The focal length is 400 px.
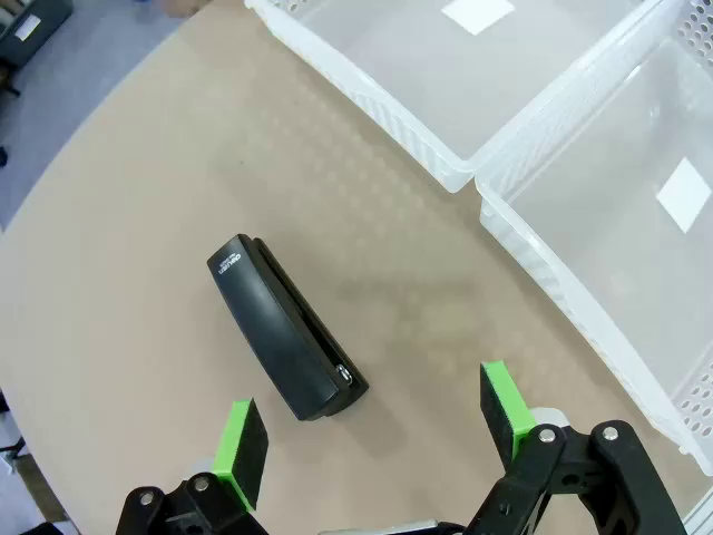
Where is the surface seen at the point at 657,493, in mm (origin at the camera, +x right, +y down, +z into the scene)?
(69, 51, 64)

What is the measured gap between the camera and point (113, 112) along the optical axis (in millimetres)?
297

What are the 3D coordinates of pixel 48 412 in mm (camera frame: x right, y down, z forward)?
(-282, 126, 275)

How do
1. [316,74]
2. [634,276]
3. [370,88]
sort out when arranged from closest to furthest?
[370,88] → [634,276] → [316,74]

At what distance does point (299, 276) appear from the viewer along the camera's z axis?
25.5cm

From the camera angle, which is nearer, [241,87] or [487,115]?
[487,115]

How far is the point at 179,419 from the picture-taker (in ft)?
0.841

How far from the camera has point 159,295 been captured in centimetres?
26.8

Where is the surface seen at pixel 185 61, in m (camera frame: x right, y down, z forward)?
(-0.147, -0.181, 0.290)

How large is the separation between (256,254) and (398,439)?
0.141 m

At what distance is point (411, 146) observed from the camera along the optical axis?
22.2 centimetres

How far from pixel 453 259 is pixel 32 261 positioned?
14.57 inches

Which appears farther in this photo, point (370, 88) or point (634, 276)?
point (634, 276)

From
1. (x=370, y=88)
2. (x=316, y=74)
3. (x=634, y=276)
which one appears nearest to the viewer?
(x=370, y=88)

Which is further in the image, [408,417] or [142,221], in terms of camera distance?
[142,221]

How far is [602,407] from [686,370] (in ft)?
0.242

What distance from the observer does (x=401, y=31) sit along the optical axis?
0.860ft

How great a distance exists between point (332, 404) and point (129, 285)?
0.185m

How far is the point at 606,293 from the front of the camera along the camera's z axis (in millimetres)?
223

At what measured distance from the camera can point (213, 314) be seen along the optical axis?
0.260 meters

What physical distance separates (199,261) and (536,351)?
9.01 inches

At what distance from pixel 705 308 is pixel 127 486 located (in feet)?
1.507

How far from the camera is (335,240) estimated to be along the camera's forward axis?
0.254 m
